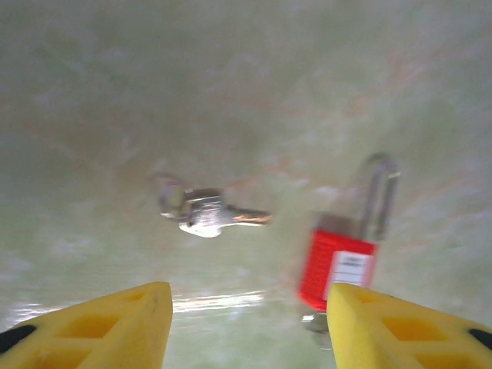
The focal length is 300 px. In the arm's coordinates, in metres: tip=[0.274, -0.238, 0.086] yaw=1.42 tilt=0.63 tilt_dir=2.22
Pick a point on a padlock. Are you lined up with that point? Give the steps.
Padlock: at (342, 254)
Going straight down, the gripper lands at: (188, 231)
Gap right in the picture ~ 0.088 m
Gap up in the picture ~ -0.017 m
Picture right, in the arm's axes = (cos(yaw), sin(yaw)) = (cos(1.42), sin(1.42)) = (0.150, 0.989)
Picture up, in the arm's axes = (-sin(yaw), cos(yaw)) = (-0.989, 0.150)
Move = gap right * picture right + gap up * picture up = 0.088 * (0.150, 0.989) + (-0.017) * (-0.989, 0.150) = (0.030, 0.084) m
New position = tip + move = (0.274, -0.238) + (0.030, 0.084) = (0.304, -0.154) m
Length of the move = sqrt(0.030**2 + 0.084**2) = 0.089 m
Lined up (within 0.02 m)? 0.089 >= 0.02, so no
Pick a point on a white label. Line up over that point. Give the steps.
White label: at (350, 267)
Going straight down, the gripper lands at: (188, 231)
Gap right in the picture ~ 0.095 m
Gap up in the picture ~ -0.026 m
Picture right, in the arm's axes = (cos(yaw), sin(yaw)) = (cos(1.42), sin(1.42)) = (0.150, 0.989)
Picture up, in the arm's axes = (-sin(yaw), cos(yaw)) = (-0.989, 0.150)
Move = gap right * picture right + gap up * picture up = 0.095 * (0.150, 0.989) + (-0.026) * (-0.989, 0.150) = (0.040, 0.090) m
New position = tip + move = (0.274, -0.238) + (0.040, 0.090) = (0.314, -0.148) m
Length of the move = sqrt(0.040**2 + 0.090**2) = 0.098 m
Lined up already (within 0.02 m)? 0.098 >= 0.02, so no
